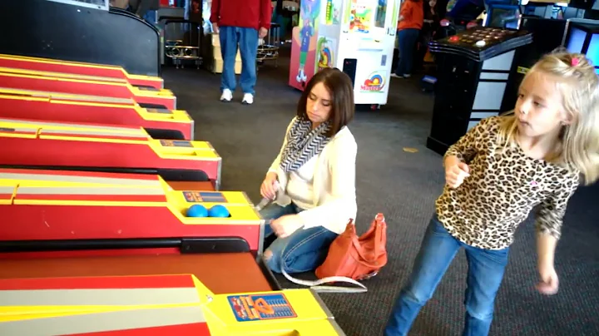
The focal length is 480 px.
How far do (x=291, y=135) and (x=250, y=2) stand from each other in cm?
315

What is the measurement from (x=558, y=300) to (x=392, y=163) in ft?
6.15

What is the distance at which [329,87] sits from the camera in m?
1.83

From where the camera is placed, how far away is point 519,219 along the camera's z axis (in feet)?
4.69

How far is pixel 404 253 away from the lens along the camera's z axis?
243 centimetres

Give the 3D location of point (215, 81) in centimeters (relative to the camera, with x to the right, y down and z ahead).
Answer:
(-114, -116, 652)

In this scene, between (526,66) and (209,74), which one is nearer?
(526,66)

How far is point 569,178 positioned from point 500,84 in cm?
289

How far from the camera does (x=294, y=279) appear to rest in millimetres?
2086

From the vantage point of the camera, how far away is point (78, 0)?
271 centimetres

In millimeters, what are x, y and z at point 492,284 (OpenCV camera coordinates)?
(593, 356, 1485)

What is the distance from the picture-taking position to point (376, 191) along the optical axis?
3.23 meters

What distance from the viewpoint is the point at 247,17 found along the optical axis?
4.93m

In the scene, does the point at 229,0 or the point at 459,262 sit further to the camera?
the point at 229,0

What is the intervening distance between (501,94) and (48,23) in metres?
3.31

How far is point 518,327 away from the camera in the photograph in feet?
6.36

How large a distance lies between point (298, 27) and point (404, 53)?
2.81 metres

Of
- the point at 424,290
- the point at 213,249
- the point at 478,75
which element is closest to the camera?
the point at 213,249

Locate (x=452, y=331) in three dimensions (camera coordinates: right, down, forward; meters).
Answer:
(0.59, 0.63, 1.88)

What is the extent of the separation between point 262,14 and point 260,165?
7.21 ft

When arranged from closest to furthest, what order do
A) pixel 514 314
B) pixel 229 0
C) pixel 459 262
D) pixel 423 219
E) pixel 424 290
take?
pixel 424 290 → pixel 514 314 → pixel 459 262 → pixel 423 219 → pixel 229 0

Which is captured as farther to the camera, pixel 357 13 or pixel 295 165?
pixel 357 13

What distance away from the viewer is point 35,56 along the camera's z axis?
8.81 ft
